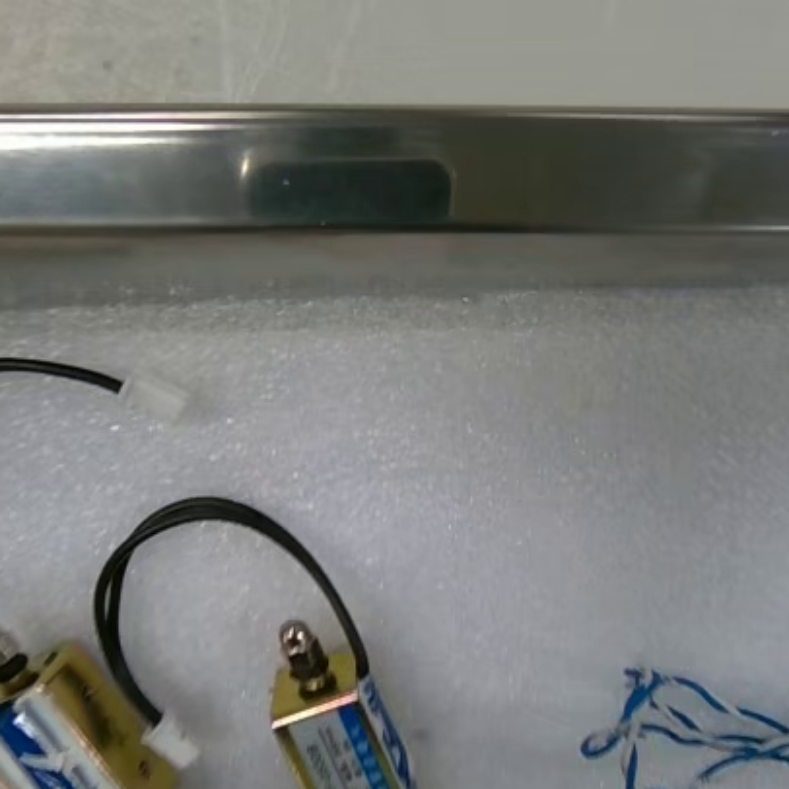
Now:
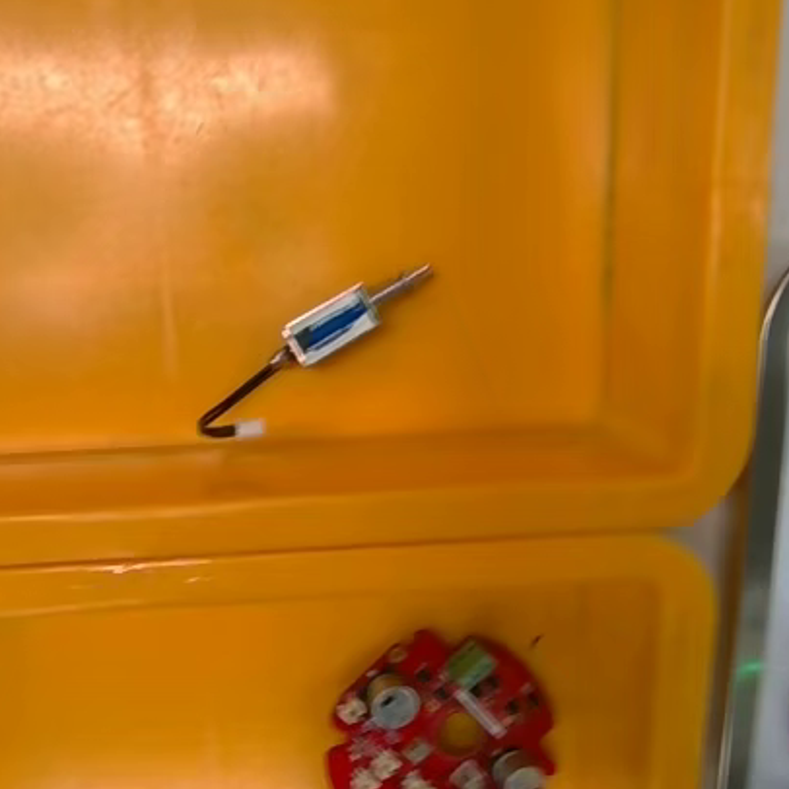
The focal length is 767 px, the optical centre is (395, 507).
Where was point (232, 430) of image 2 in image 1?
out of view
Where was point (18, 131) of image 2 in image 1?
out of view
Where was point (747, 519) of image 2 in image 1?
out of view
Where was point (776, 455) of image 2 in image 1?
out of view
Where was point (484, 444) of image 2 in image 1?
out of view
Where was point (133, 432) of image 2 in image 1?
out of view
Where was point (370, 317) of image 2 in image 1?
out of view
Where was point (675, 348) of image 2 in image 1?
out of view
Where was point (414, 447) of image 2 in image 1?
out of view
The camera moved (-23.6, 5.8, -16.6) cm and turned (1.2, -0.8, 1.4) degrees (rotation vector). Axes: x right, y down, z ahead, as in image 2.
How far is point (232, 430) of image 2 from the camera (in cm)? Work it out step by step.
Same point in image 1: out of view, so can't triangulate
Depth ≈ 27.1 cm
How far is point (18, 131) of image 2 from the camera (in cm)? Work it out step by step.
Same point in image 1: out of view, so can't triangulate
Depth ≈ 24.2 cm
